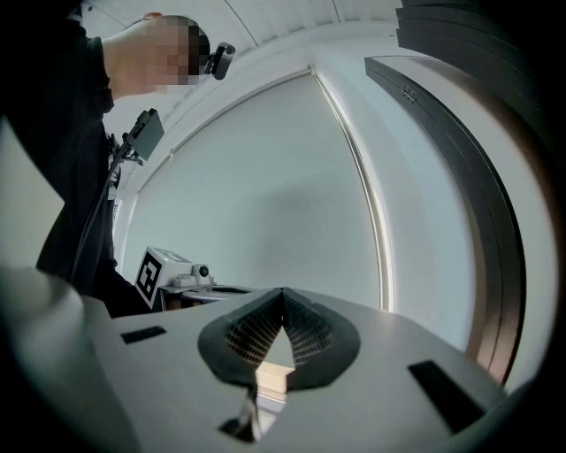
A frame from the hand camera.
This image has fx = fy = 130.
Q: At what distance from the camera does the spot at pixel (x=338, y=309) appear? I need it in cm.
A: Estimated at 6.7 centimetres.
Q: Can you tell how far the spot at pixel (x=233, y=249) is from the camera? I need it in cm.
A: Roughly 57.4 centimetres.
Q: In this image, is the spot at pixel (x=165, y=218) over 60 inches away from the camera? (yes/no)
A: no
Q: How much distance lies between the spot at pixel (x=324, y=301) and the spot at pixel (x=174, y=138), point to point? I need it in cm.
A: I get 198.2 centimetres.
